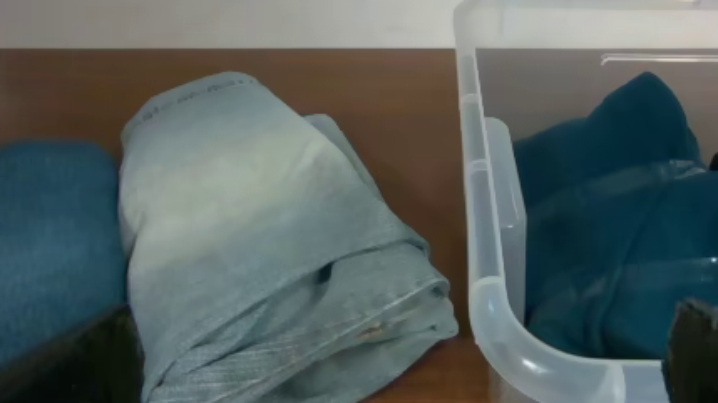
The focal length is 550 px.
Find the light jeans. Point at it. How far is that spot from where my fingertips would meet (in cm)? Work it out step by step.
Where the fingertips would meet: at (403, 330), depth ≈ 9.5 cm
Light jeans: at (290, 288), depth ≈ 26.0 cm
Ahead = object depth - fingertip depth = 26.0 - 9.5 = 16.5 cm
Right of the fingertips ≈ -5.6 cm
Down from the fingertips ≈ 3.8 cm
Straight-line distance = √(ahead² + right² + down²) = √(16.5² + (-5.6)² + 3.8²) = 17.8 cm
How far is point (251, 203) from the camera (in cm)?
31.5
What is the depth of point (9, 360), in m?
0.216
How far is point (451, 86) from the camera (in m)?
0.545
